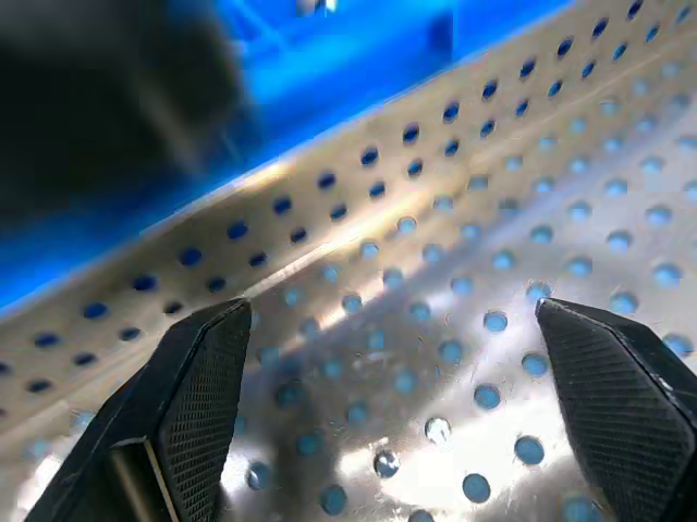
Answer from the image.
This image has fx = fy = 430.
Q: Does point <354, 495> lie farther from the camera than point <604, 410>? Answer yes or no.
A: yes
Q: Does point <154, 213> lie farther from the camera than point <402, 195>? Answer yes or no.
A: no
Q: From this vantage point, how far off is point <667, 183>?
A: 133 millimetres from the camera.
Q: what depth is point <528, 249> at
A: It's about 129 millimetres away.
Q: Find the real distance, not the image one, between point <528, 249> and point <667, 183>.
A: Best guess: 50 millimetres.
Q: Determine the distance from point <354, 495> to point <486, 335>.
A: About 52 millimetres, straight-line.
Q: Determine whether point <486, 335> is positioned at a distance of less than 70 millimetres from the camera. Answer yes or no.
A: no
